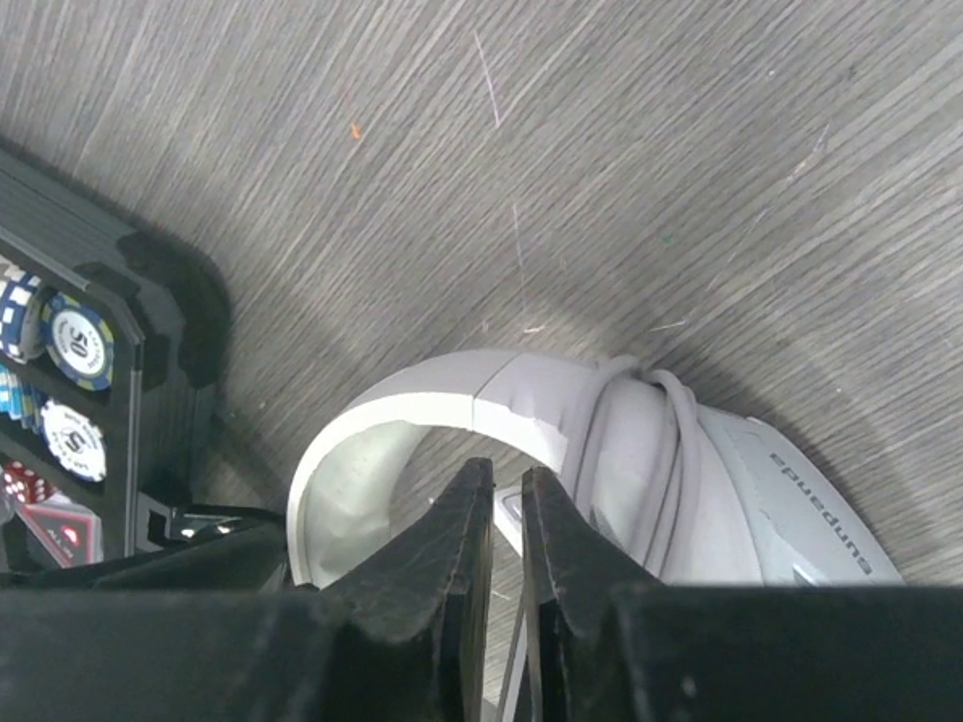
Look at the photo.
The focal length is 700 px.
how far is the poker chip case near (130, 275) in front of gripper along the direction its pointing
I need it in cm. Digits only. 12.1
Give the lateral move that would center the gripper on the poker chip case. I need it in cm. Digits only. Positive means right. -14.3
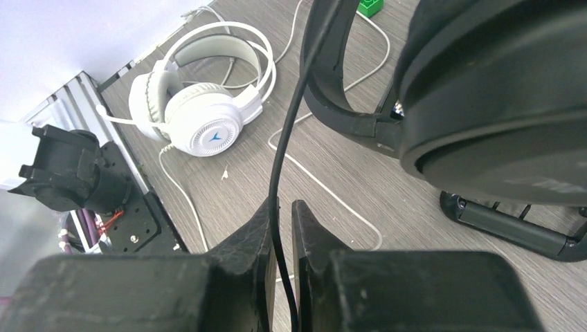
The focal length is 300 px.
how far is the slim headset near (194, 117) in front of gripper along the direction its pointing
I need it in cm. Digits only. 19.7
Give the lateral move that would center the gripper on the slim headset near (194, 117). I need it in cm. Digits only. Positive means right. -11.0
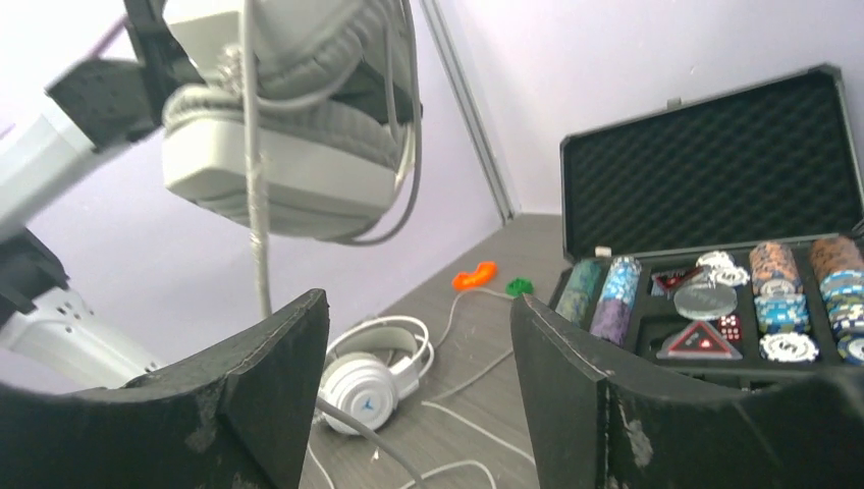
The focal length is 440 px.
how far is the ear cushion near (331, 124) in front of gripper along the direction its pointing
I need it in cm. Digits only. 7.2
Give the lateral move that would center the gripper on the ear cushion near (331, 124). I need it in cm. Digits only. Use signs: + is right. -3.5
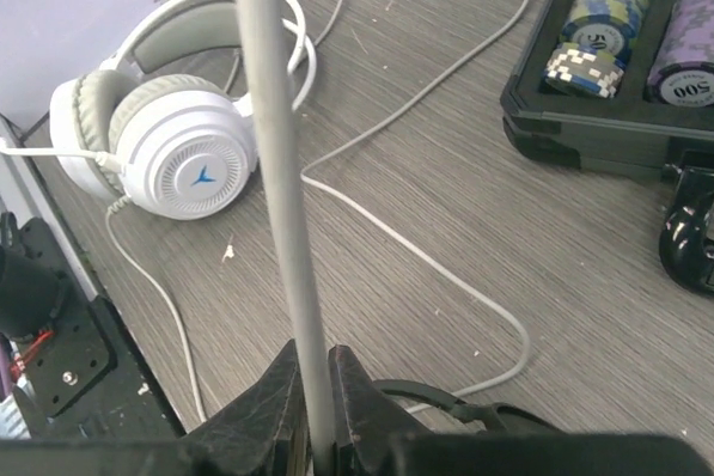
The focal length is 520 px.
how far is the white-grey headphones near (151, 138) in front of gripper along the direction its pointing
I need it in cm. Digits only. 20.6
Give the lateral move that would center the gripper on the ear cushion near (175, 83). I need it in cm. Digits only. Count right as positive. -9.6
